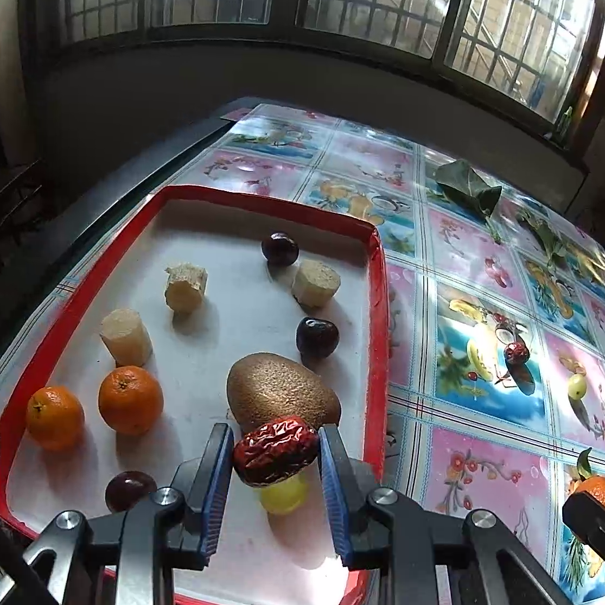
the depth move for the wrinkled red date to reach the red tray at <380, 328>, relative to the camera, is farther
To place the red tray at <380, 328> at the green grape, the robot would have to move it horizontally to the left in the image.
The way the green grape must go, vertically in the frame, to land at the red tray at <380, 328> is up.
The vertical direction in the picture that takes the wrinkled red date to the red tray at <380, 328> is up.
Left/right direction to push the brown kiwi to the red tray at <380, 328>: right.
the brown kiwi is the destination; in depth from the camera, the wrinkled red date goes farther
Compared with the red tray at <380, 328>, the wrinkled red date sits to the left in the photo.
